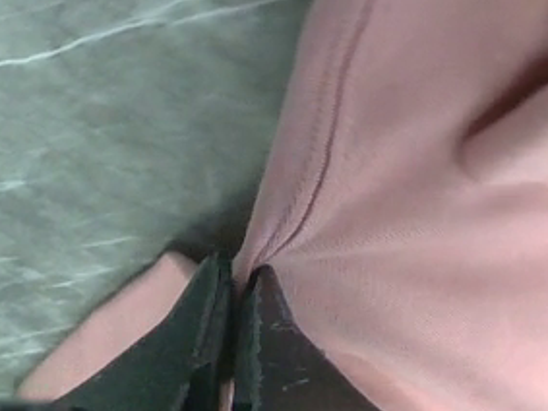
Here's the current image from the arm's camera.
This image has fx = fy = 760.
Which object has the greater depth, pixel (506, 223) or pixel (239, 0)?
pixel (506, 223)
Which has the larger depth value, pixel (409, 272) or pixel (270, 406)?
pixel (409, 272)
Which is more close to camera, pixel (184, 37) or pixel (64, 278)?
pixel (184, 37)
